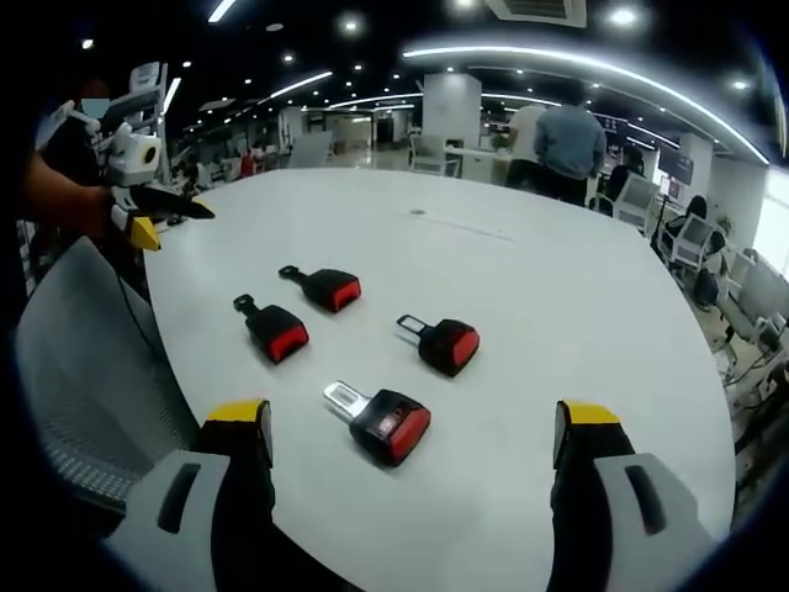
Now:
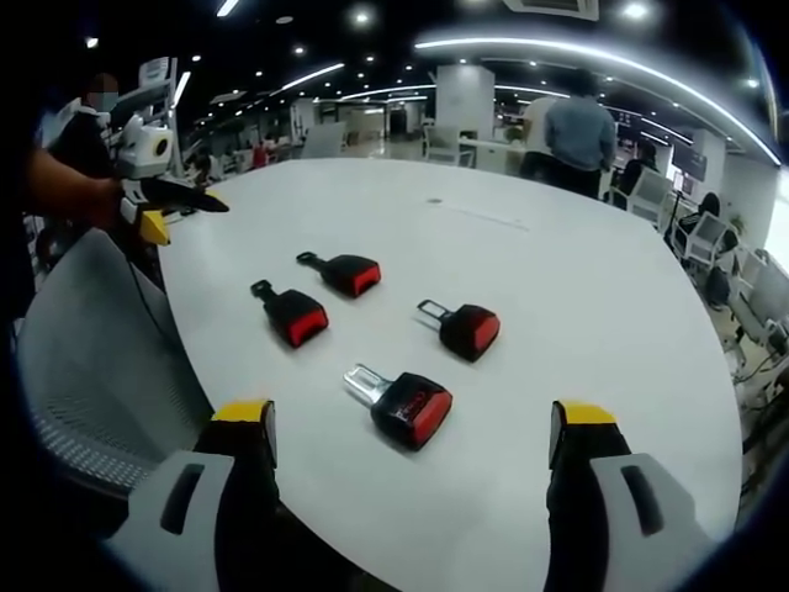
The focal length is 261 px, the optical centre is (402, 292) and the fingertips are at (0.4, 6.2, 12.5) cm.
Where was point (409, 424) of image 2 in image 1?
[387, 441]
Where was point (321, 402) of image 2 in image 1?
[302, 417]
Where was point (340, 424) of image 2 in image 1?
[321, 440]
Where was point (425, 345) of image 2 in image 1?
[404, 361]
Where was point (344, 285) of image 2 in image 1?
[325, 300]
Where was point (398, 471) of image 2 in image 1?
[378, 486]
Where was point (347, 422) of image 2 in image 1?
[327, 437]
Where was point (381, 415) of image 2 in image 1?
[360, 431]
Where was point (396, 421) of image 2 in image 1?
[374, 438]
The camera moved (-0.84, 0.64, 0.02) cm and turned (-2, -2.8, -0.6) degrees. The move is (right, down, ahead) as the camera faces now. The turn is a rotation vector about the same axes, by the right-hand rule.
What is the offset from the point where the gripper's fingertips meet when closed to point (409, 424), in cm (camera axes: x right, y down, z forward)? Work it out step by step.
Same point in image 1: (387, 441)
Lens distortion: too large to triangulate
Depth by eye ≈ 16.3 cm
Right of the camera ≈ 0.5 cm
Down from the camera ≈ 9.1 cm
From the fingertips = (right, down, depth) - fingertips = (0.5, 9.1, 16.3) - (0.4, 6.2, 12.5) = (0.1, 2.9, 3.8) cm
Between the fingers? no
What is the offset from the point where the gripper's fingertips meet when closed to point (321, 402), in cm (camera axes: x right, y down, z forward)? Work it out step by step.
Same point in image 1: (302, 417)
Lens distortion: too large to triangulate
Depth by eye ≈ 20.4 cm
Right of the camera ≈ -7.0 cm
Down from the camera ≈ 9.5 cm
From the fingertips = (right, down, depth) - fingertips = (-7.0, 9.5, 20.4) - (0.4, 6.2, 12.5) = (-7.4, 3.3, 7.9) cm
Between the fingers? no
